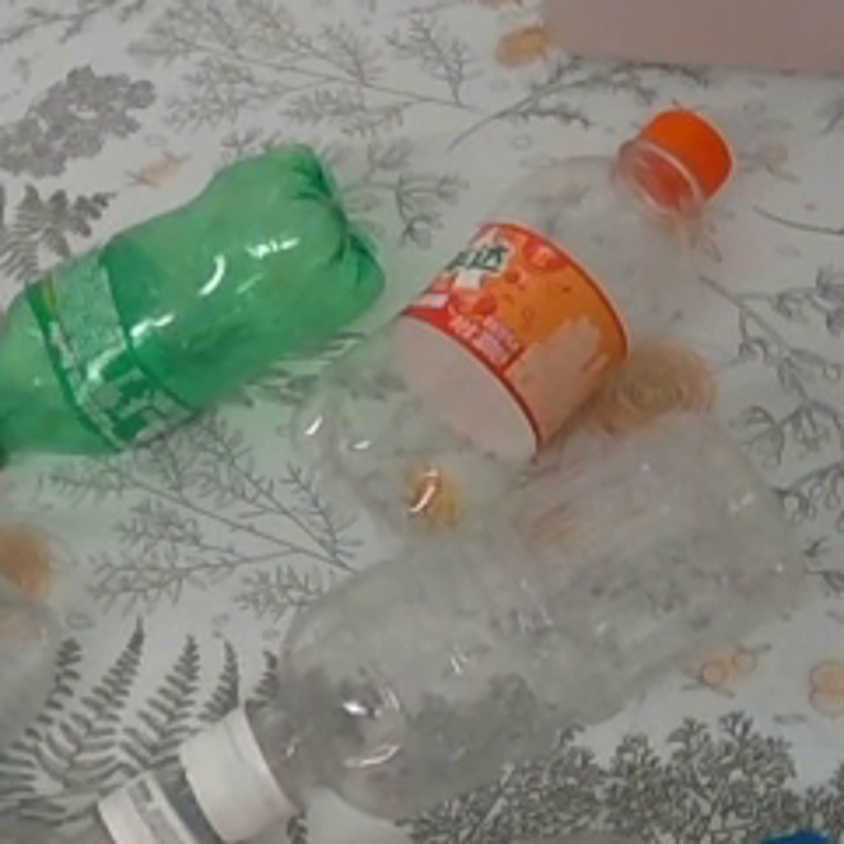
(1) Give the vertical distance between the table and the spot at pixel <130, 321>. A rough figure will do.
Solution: 0.05 m
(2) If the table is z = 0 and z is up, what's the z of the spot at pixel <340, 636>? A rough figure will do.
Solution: 0.05 m
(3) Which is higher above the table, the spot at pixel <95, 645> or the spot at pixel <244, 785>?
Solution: the spot at pixel <244, 785>
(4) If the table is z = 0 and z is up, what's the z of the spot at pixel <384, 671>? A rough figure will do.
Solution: 0.04 m
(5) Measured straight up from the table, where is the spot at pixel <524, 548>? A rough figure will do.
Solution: 0.04 m
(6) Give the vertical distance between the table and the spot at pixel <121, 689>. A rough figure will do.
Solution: 0.00 m
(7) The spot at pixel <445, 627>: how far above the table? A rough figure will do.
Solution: 0.03 m
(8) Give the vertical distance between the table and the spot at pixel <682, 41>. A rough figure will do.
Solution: 0.02 m
